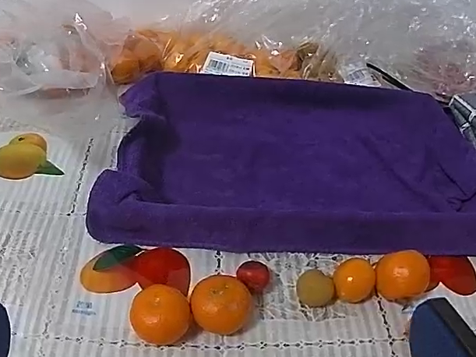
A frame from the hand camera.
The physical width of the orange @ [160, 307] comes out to 1.5 inches.
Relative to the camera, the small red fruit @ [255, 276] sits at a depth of 13.3 inches.
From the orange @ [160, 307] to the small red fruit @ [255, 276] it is 3.0 inches.
